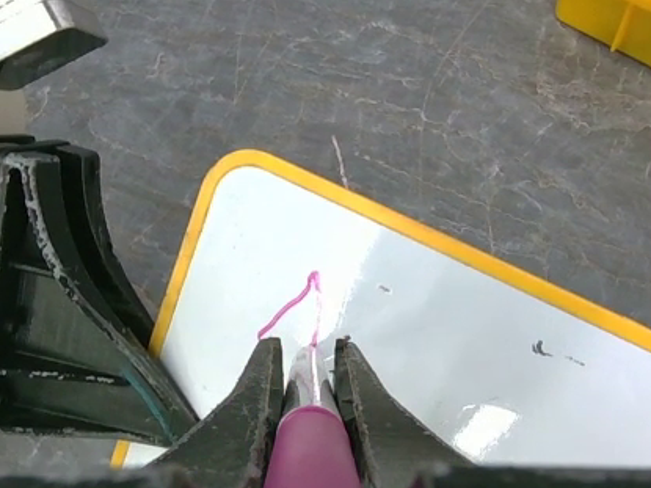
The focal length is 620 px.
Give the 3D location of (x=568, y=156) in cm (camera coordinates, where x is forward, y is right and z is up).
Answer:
(36.5, 14.3, 5.1)

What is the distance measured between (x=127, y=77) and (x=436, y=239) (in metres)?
0.329

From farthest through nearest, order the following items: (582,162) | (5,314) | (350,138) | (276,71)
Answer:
(276,71)
(350,138)
(582,162)
(5,314)

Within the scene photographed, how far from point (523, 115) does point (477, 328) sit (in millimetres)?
233

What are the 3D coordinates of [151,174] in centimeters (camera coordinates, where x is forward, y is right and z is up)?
(40.2, -11.3, 4.5)

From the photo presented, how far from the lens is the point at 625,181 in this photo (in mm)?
353

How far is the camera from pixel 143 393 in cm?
22.7

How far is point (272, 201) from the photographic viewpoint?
21.6cm

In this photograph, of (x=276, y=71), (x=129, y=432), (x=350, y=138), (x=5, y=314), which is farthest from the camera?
(x=276, y=71)

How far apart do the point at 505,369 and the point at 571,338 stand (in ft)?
0.071

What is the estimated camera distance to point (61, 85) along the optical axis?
44.9 cm

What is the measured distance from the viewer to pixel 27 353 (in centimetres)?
22.1

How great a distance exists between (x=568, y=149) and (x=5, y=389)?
31.9cm

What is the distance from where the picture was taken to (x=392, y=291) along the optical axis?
0.653ft

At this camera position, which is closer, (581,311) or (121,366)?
(581,311)

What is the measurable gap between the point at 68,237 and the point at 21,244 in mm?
16

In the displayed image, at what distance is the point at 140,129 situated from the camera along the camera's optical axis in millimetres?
420

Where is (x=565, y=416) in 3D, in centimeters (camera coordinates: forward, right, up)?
(17.9, 7.1, -5.1)

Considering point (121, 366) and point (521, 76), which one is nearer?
point (121, 366)

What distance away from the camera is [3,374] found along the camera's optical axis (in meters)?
0.216

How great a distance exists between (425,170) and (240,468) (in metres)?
0.315

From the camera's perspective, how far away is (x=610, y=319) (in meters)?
0.171

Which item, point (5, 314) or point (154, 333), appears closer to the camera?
point (5, 314)
